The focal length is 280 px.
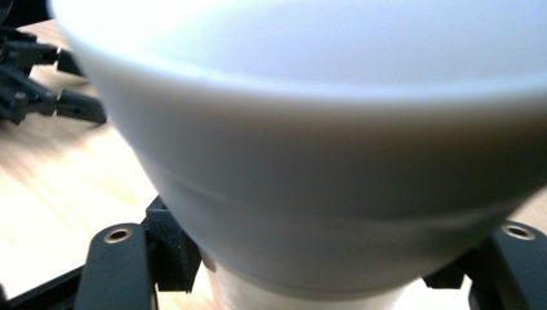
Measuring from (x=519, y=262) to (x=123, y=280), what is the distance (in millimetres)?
79

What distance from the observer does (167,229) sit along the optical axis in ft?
0.23

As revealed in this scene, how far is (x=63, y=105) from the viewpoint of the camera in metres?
0.21

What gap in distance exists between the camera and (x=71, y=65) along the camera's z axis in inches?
10.41

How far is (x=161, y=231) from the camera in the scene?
7.0cm

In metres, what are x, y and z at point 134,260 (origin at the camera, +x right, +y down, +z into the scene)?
(-0.029, 0.022, 0.058)

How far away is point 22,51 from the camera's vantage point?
9.33 inches

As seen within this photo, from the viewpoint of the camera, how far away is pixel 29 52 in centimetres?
24.1

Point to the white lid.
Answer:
[310,128]

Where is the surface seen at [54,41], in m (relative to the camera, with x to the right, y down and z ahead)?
(-0.261, -0.135, 0.333)

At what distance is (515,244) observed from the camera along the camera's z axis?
0.200 feet

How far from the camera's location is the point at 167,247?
7.1 cm
